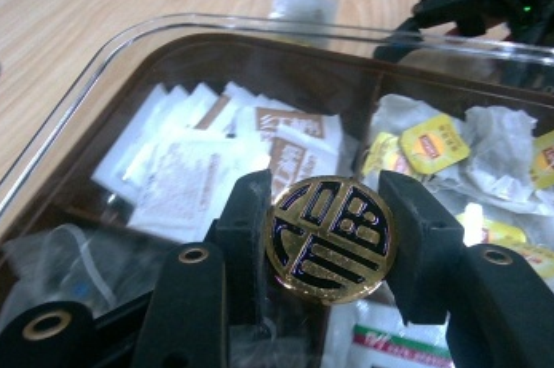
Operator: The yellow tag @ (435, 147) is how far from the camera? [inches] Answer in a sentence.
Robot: Along the camera's viewing axis, the yellow tag @ (435, 147) is 7.3 in out.
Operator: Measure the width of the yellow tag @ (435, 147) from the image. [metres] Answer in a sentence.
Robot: The yellow tag @ (435, 147) is approximately 0.030 m in width.
